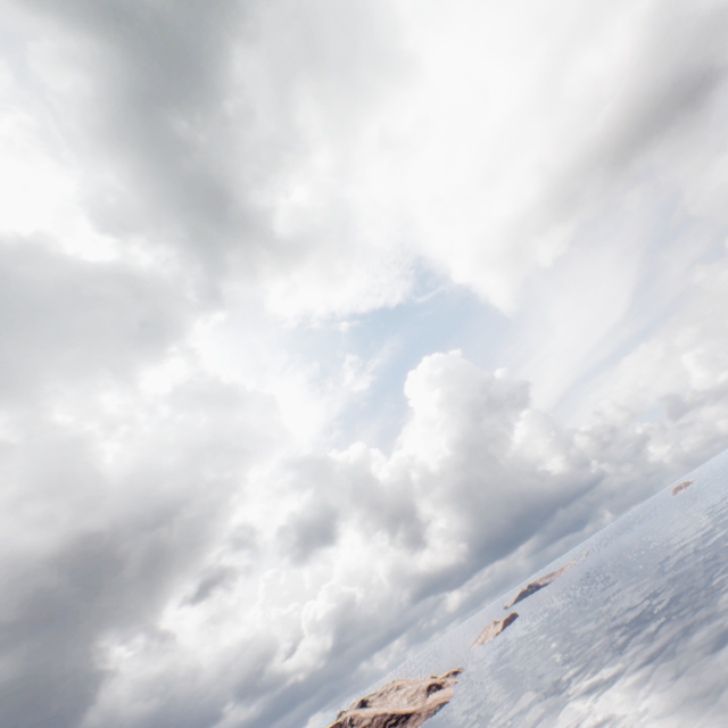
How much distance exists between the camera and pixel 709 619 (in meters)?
49.5

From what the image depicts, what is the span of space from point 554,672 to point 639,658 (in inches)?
920

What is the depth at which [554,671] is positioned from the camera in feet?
226

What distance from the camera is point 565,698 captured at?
179ft

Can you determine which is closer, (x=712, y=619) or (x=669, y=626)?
(x=712, y=619)

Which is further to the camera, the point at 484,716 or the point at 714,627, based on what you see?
the point at 484,716

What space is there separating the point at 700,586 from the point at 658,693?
107 feet

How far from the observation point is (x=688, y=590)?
63.8 m

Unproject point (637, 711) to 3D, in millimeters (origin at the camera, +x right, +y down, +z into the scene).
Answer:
(30203, 38367, 40188)

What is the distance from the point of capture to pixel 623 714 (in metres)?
41.2

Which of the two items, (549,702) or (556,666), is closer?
(549,702)

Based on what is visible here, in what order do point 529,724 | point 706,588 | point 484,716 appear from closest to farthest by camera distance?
point 529,724 → point 706,588 → point 484,716

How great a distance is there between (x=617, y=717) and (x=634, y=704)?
2442mm

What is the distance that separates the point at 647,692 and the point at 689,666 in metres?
5.66

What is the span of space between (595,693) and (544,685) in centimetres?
1972

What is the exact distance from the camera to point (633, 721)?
128 feet

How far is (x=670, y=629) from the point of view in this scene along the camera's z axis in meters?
54.1

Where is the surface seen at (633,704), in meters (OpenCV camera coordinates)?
(31.02, 39.28, 41.97)

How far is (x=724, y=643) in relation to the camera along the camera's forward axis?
41781 millimetres

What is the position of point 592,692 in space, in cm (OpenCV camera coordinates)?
(3219, 4632, 5138)

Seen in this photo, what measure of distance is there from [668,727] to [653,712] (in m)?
4.38

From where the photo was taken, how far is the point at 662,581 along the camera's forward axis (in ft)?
257

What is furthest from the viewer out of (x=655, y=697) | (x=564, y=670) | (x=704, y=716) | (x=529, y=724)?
(x=564, y=670)
